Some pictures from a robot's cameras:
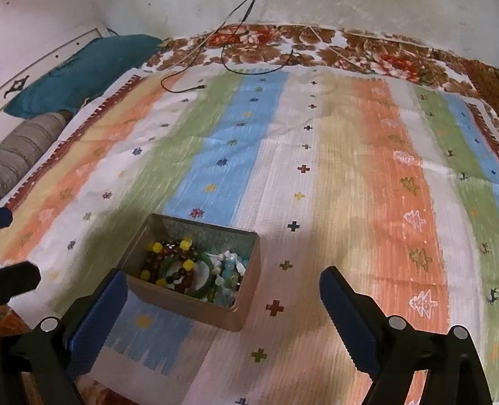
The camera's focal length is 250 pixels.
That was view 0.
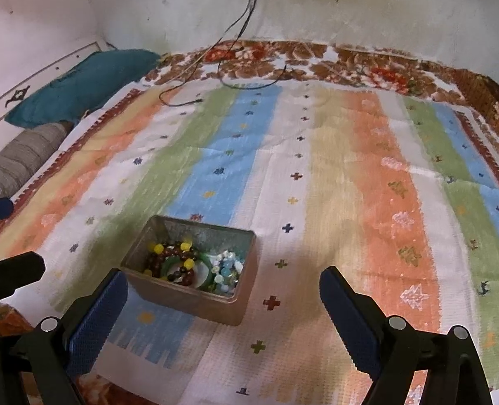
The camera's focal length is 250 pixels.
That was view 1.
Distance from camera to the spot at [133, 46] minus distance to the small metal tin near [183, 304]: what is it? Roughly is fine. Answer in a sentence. The front-to-back separation from the small metal tin near [183, 304] back to the spot at [133, 46] is 0.79 m.
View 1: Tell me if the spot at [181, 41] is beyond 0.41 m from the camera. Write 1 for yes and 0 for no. 1
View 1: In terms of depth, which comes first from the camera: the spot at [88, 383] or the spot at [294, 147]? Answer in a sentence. Of the spot at [88, 383] and the spot at [294, 147], the camera is closer to the spot at [88, 383].
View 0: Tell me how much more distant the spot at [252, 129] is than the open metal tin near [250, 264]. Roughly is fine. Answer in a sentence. From the viewpoint, the spot at [252, 129] is farther than the open metal tin near [250, 264] by approximately 0.25 m.
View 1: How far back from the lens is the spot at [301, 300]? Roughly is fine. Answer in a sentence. The spot at [301, 300] has a depth from the camera of 0.28 m.
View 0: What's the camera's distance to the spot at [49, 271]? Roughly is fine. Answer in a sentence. The distance between the lens and the spot at [49, 271] is 0.30 m.
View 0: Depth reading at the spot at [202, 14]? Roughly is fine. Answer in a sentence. The depth of the spot at [202, 14] is 0.87 m.
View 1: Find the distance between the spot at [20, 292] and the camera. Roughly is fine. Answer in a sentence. From the lens, the spot at [20, 292] is about 0.27 m away.
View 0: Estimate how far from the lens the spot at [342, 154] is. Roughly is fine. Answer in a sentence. The picture puts the spot at [342, 154] at a depth of 0.42 m.
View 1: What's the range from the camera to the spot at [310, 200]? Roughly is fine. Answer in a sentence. The depth of the spot at [310, 200] is 0.39 m.
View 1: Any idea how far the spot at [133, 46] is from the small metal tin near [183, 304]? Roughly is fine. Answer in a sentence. In the real scene, the spot at [133, 46] and the small metal tin near [183, 304] are separated by 1.33 m, point to point.
